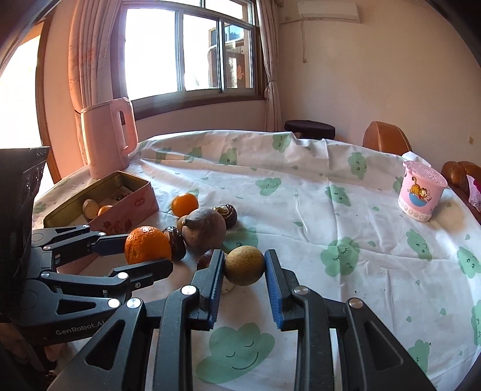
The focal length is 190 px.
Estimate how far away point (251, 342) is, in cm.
11.7
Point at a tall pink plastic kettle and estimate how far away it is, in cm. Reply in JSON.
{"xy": [109, 144], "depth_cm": 38.6}
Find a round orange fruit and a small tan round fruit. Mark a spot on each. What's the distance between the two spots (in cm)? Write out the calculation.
Round orange fruit: pixel (146, 243), depth: about 13.3 cm
Small tan round fruit: pixel (244, 266), depth: about 10.4 cm
Difference in the image plane: about 7.9 cm
Depth difference = 13.3 - 10.4 = 2.9 cm
Total distance = sqrt(difference in the image plane^2 + depth difference^2) = sqrt(7.9^2 + 2.9^2) = 8.4 cm
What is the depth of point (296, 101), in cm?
208.0
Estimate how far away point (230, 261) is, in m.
0.107
